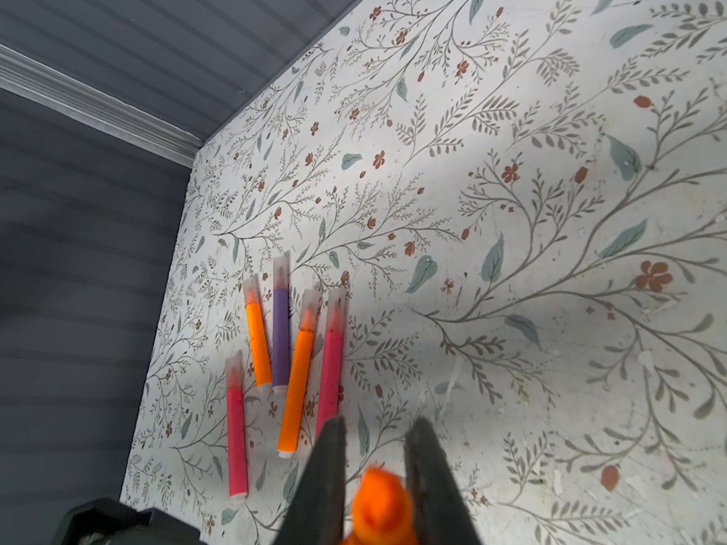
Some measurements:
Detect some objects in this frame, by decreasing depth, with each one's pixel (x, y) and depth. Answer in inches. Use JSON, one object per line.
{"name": "yellow marker", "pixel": [260, 352], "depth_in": 16.1}
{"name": "purple marker", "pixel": [281, 358], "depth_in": 15.1}
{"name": "pink marker", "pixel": [238, 479], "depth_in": 14.8}
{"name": "pink marker", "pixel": [332, 366], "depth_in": 13.1}

